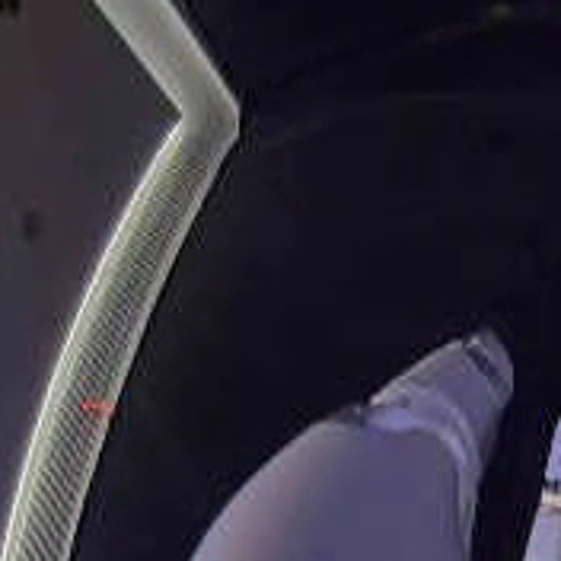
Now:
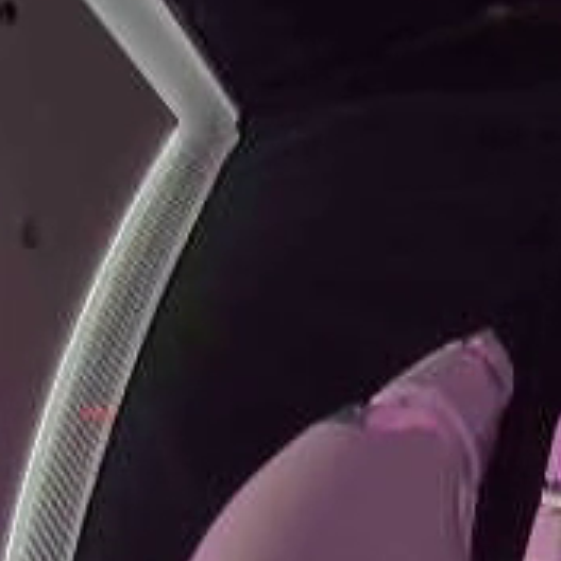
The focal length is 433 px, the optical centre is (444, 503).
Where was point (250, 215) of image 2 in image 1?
[250, 211]
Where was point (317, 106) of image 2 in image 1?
[317, 104]
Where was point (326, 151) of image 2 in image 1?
[326, 149]
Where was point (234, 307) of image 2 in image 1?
[233, 303]
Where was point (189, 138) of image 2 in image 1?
[190, 134]
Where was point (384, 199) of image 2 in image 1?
[383, 197]
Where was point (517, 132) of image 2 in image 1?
[516, 133]
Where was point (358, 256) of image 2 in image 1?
[357, 254]
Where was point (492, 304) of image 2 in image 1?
[488, 304]
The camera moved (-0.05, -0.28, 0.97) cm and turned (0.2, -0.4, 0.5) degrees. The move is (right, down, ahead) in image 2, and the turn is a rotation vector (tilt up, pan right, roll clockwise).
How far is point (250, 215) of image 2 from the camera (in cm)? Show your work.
Same point in image 1: (250, 211)
Lens distortion: too large to triangulate
Depth by eye ~ 107.8 cm
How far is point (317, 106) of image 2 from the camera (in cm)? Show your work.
Same point in image 1: (317, 104)
Lens distortion: too large to triangulate
Depth by eye ~ 114.0 cm
